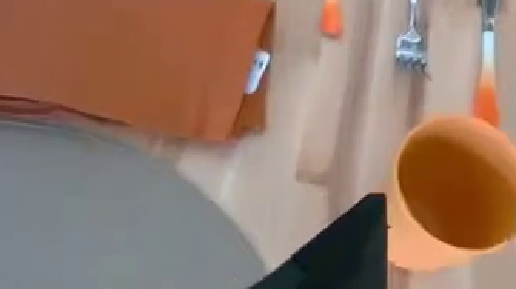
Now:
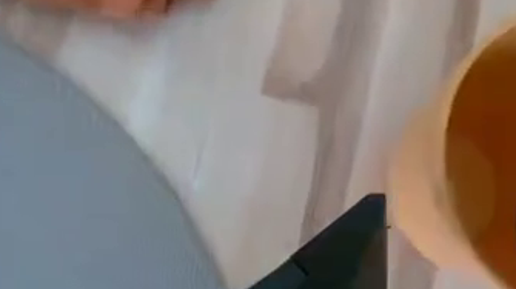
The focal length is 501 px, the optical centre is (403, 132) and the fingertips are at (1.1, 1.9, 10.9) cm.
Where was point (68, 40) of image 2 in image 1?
[184, 158]
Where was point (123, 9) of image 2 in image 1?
[220, 135]
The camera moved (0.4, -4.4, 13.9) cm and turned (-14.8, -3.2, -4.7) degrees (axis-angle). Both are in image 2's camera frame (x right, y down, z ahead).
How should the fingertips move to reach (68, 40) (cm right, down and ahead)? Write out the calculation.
In image 1: (184, 158)
Lens distortion: small
Without the rotation = (184, 158) rotated by (14.8, 3.2, 4.7) degrees = (216, 11)
Parallax in x = 216 - 68 = 148 px
Pixels from centre = 216 - 403 = -187 px
Depth = (focal length · move right - pixels from centre · move ahead) / parallax = (501 · 0.4 - (-187) · 13.9) / 148 = (200.4 - (-2599.3)) / 148 = 2799.7 / 148 = 18.9 cm
Right of the camera ≈ -12.8 cm
Down from the camera ≈ -3.5 cm
From the fingertips = (right, down, depth) - fingertips = (-12.8, -3.5, 18.9) - (1.1, 1.9, 10.9) = (-13.9, -5.4, 8.0) cm
Is that point where the fingertips would close? no
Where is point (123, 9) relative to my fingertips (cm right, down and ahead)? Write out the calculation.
In image 1: (220, 135)
Lens distortion: small
Without the rotation = (220, 135) rotated by (14.8, 3.2, 4.7) degrees = (251, -10)
Parallax in x = 251 - 123 = 128 px
Pixels from centre = 251 - 403 = -152 px
Depth = (focal length · move right - pixels from centre · move ahead) / parallax = (501 · 0.4 - (-152) · 13.9) / 128 = (200.4 - (-2112.8)) / 128 = 2313.2 / 128 = 18.1 cm
Right of the camera = (x - centre x) · depth / focal length = (123 - 403) · 18.1 / 501 = -10.1 cm
Down from the camera = (y - centre y) · depth / focal length = (9 - 132) · 18.1 / 501 = -4.4 cm
From the fingertips = (right, down, depth) - fingertips = (-10.1, -4.4, 18.1) - (1.1, 1.9, 10.9) = (-11.2, -6.3, 7.2) cm
Is that point where the fingertips would close? no
